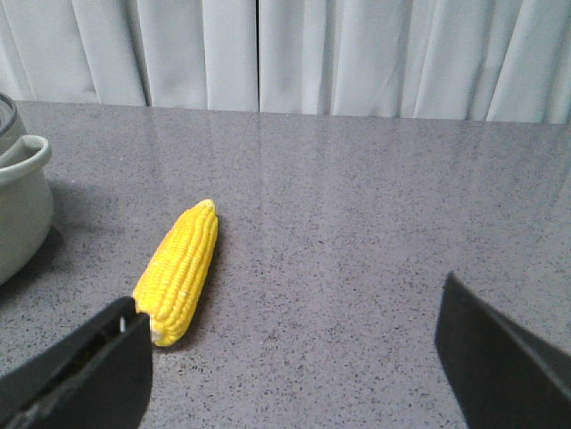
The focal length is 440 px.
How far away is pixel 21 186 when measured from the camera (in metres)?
0.382

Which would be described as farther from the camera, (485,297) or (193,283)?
(485,297)

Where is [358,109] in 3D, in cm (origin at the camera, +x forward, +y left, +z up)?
(75.1, -12.9, 16.1)

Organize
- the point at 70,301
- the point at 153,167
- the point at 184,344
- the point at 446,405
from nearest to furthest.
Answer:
the point at 446,405 < the point at 184,344 < the point at 70,301 < the point at 153,167

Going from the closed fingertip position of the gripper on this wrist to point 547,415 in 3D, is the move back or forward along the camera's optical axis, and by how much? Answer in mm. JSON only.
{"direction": "back", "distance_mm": 46}

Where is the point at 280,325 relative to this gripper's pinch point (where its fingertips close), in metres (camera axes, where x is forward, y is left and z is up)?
(0.252, 0.005, -0.070)

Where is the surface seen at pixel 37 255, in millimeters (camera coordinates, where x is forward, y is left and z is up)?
(441, 243, -51)

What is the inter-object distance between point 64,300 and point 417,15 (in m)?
0.602

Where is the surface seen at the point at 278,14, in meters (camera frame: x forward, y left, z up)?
(0.680, 0.006, 0.291)

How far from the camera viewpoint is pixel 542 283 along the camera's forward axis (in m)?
0.415

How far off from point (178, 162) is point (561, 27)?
1.957 ft

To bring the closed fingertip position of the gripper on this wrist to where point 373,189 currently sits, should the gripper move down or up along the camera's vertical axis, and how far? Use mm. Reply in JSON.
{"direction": "up", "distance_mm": 50}

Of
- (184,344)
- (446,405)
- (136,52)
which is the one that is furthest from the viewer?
(136,52)

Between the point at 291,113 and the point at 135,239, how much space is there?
1.301 ft

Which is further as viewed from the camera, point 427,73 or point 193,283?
point 427,73

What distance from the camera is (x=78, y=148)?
63.9 centimetres

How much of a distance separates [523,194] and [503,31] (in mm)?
280

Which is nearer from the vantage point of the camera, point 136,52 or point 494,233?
point 494,233

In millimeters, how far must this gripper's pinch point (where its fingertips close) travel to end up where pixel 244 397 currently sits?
226

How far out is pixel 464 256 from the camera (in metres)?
0.447

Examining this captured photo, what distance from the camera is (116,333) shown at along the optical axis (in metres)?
0.097

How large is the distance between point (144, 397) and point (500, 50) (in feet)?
2.435

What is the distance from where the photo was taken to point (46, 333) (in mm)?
359

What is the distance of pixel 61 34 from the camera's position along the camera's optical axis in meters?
0.726

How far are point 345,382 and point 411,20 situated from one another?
553 mm

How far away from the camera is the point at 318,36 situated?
0.691 metres

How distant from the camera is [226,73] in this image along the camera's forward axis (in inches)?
29.19
